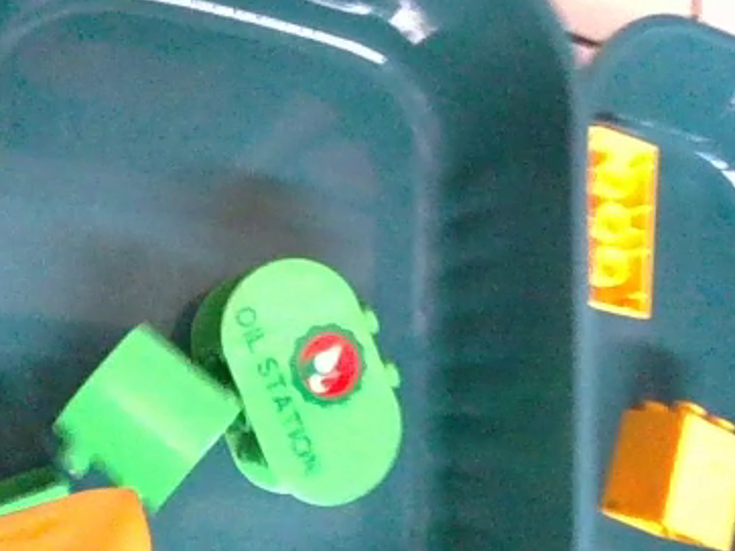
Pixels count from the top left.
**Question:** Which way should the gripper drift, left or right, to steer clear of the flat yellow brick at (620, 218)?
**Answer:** left

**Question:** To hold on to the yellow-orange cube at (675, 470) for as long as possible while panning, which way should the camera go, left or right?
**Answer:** right

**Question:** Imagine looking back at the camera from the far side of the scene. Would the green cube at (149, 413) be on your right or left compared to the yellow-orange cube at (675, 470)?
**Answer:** right

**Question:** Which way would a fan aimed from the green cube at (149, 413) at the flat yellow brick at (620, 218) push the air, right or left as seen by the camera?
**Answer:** right

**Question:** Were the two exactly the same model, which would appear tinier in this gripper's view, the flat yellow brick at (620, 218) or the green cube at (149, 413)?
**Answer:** the flat yellow brick

